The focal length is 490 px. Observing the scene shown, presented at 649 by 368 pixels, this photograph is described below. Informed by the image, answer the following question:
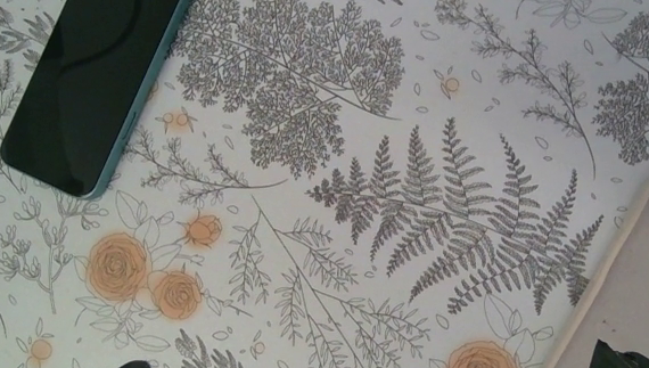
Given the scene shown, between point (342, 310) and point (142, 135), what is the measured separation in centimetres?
15.7

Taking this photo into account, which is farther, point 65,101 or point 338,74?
point 65,101

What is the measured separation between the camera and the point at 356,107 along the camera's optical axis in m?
0.279

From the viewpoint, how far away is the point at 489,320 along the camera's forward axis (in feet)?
0.807

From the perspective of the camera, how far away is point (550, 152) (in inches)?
9.96

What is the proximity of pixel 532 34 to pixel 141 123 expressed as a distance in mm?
232

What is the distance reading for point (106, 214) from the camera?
11.85 inches

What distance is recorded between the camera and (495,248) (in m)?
0.251

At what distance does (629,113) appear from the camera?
248mm

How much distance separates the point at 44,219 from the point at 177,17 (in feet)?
0.472

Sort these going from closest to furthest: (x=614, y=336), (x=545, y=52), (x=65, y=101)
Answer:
(x=614, y=336)
(x=545, y=52)
(x=65, y=101)

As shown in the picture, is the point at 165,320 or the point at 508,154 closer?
the point at 508,154

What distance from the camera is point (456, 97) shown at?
0.269m

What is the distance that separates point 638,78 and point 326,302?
20.8 centimetres

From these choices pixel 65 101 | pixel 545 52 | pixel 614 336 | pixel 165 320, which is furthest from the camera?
pixel 65 101

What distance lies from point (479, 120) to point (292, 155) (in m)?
0.107

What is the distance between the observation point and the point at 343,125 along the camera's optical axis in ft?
0.917

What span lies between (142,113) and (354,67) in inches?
5.10

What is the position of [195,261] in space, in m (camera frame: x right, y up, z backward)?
(-0.073, -0.044, -0.285)

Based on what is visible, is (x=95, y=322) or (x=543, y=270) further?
(x=95, y=322)

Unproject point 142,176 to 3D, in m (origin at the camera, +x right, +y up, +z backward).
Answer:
(-0.106, 0.004, -0.300)

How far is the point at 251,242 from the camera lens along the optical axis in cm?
28.0

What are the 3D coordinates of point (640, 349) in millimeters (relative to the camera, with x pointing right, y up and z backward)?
(160, -84, -228)
